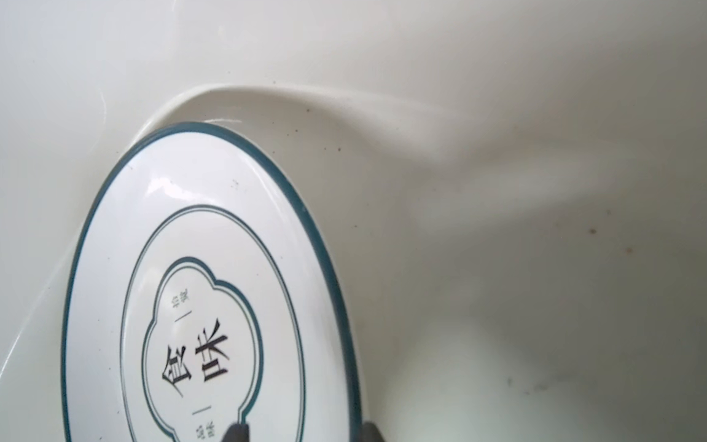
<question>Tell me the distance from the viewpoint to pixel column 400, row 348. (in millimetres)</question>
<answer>Roughly 129 mm.</answer>
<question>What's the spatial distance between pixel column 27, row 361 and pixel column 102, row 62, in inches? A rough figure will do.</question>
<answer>Roughly 6 in.</answer>
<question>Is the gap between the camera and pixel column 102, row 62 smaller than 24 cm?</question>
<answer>Yes.</answer>
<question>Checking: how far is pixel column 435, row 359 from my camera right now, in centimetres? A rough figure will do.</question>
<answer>Roughly 12 cm.</answer>
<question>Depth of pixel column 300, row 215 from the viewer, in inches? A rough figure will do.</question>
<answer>Roughly 5 in.</answer>
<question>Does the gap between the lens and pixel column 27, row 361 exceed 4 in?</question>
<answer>Yes.</answer>
